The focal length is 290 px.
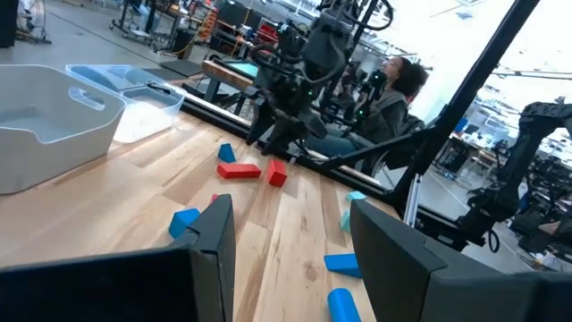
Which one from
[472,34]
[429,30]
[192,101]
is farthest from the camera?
[429,30]

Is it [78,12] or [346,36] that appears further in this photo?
[78,12]

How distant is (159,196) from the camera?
40.5 cm

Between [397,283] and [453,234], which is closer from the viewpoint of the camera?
[397,283]

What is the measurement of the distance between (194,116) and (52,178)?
43.9 centimetres

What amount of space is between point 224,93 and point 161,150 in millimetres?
1805

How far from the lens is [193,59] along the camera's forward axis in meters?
4.458

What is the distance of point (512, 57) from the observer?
11.601ft

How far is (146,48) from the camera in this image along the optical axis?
4431 millimetres

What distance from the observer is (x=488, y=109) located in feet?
12.628

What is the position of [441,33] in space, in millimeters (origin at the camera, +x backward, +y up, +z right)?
(-3810, 1728, 2048)

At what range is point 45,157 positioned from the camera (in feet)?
1.025

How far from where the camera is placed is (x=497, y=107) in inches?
149.44

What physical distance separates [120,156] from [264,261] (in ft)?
0.910

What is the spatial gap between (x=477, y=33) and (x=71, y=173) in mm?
4494

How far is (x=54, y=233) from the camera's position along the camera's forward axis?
0.924ft

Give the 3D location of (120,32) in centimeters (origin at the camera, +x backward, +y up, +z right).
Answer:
(-441.6, 201.8, -258.3)

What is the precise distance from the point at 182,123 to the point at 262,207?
322 millimetres

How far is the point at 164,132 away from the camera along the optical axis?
59.3 cm

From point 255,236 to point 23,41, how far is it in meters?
3.701

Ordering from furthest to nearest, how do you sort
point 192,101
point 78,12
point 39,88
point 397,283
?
point 78,12 > point 192,101 > point 39,88 > point 397,283

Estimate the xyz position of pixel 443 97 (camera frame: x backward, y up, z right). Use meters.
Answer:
(-3.805, 0.881, 2.063)

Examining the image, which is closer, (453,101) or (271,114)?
(271,114)
